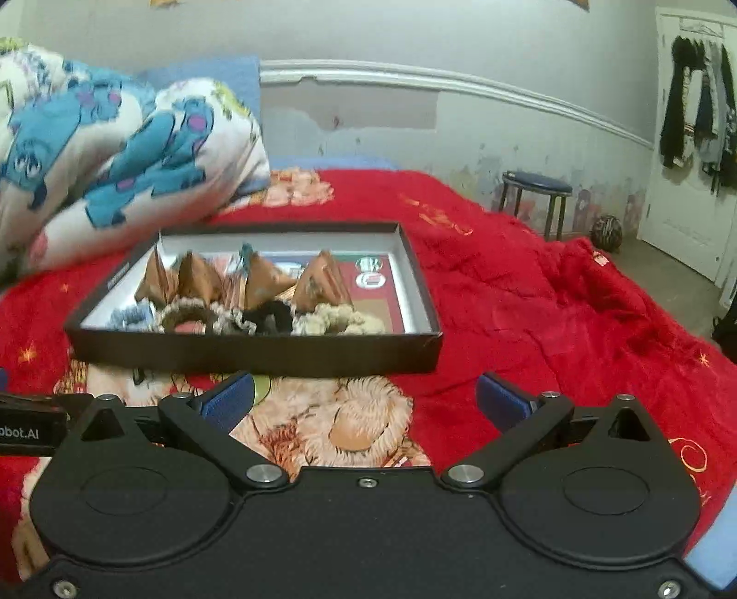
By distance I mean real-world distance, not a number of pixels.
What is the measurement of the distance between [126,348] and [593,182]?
2.348m

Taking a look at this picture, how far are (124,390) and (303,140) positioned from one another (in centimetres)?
117.0

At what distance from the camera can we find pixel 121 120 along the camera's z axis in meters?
0.406

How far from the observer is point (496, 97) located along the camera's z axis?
4.359 ft

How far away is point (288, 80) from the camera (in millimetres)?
1066

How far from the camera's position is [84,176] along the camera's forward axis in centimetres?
38.6

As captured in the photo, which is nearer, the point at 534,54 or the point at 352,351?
the point at 352,351

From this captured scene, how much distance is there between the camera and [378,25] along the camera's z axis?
3.438 feet

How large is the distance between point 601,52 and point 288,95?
1891 mm

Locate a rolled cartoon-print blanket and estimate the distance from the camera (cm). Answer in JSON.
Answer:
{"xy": [115, 152], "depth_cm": 40.6}

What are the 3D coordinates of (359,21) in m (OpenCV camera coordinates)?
(-0.026, -1.030, 1.023)

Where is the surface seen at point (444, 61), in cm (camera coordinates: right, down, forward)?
(32.7, -96.4, 119.0)

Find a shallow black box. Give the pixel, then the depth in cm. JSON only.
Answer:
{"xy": [258, 353], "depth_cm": 22.6}

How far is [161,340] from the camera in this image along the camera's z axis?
21.9cm

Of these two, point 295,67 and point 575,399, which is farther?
point 295,67

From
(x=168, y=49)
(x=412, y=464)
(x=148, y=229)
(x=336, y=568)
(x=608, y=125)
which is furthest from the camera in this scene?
(x=608, y=125)

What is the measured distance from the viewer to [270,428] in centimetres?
20.2

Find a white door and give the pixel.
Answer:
(694,164)

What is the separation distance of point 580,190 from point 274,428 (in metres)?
2.175

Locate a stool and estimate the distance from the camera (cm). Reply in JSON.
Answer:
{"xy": [540, 182], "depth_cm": 117.5}

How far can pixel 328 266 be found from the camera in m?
0.298
